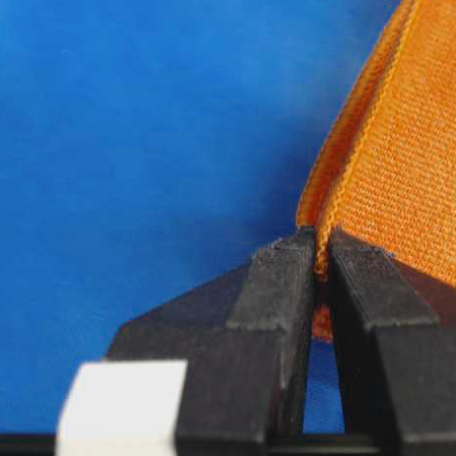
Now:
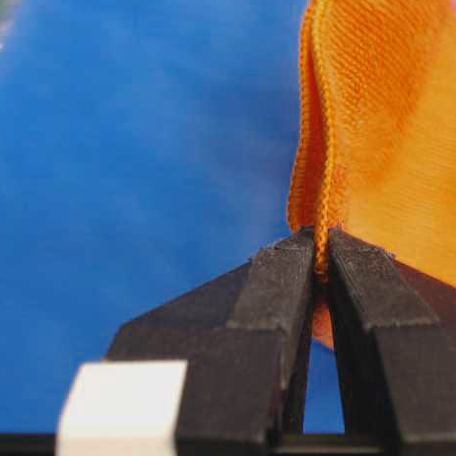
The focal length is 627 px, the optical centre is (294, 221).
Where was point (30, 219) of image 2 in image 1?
[77, 155]
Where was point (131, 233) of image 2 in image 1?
[216, 193]
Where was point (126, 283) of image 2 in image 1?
[204, 261]
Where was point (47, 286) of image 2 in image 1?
[93, 250]
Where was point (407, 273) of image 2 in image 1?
on the gripper
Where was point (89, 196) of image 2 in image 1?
[161, 134]
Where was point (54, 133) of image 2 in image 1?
[122, 44]
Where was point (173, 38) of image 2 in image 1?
out of view
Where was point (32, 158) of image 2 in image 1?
[88, 73]
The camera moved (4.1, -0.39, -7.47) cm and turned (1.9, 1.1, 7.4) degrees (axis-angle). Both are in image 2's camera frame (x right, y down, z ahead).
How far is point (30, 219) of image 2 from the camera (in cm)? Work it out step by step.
Same point in image 1: (77, 155)
Lens distortion: small
Corrected for the turn = (77, 155) rotated by (-1.9, -1.1, -7.4) degrees = (59, 205)
Parallax in x = 59 - 30 = 29 px
Pixels from centre = 59 - 294 = -235 px
Depth = (focal length * move right - pixels from centre * move ahead) / parallax = (627 * 4.1 - (-235) * (-7.47)) / 29 = (2570.7 - 1755.45) / 29 = 815.25 / 29 = 28.1 cm
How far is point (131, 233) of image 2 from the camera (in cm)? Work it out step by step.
Same point in image 1: (216, 193)
Lens distortion: small
Corrected for the turn = (216, 193) rotated by (-1.9, -1.1, -7.4) degrees = (202, 225)
Parallax in x = 202 - 131 = 71 px
Pixels from centre = 202 - 294 = -92 px
Depth = (focal length * move right - pixels from centre * move ahead) / parallax = (627 * 4.1 - (-92) * (-7.47)) / 71 = (2570.7 - 687.24) / 71 = 1883.46 / 71 = 26.5 cm
